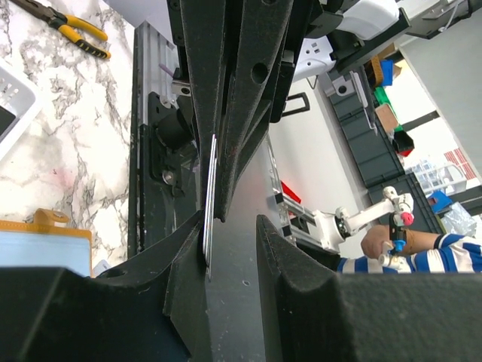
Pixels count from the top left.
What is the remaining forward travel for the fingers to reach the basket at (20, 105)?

about 205 millimeters

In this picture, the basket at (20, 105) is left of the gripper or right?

left

